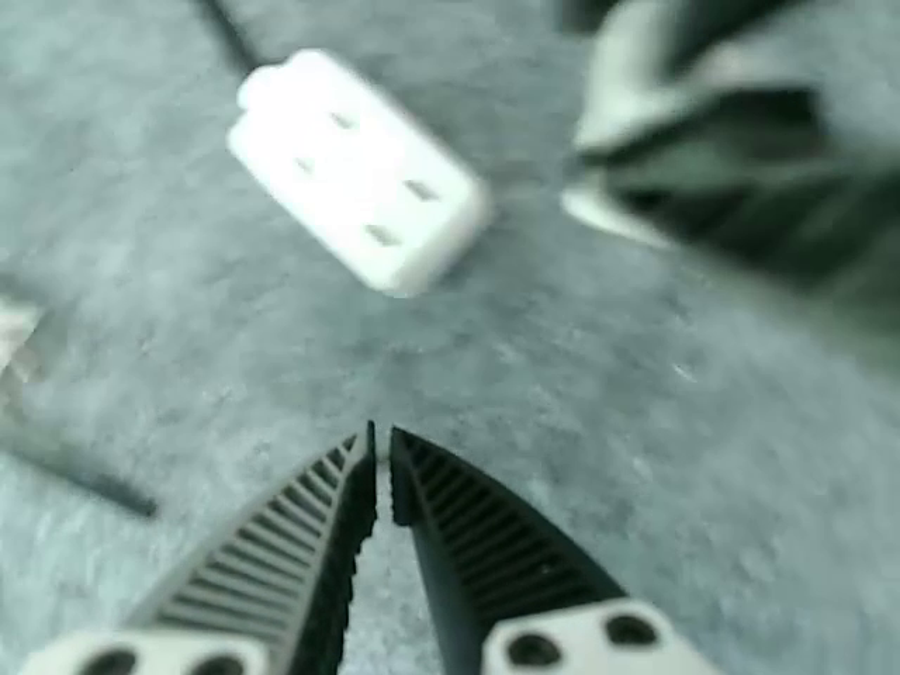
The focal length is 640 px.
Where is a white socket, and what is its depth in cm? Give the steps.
Position in the image: (359, 169)
Edges: (250, 73), (454, 260)
Span in pixels = sqrt((454 - 250)**2 + (260 - 73)**2) = 277 px
Actual span ~ 5.1 cm
Depth = focal length * actual span / span in pixels = 640 * 5.1 / 277 = 11.8 cm
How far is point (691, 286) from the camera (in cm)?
12.1
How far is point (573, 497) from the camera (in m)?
0.131
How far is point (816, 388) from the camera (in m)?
0.122
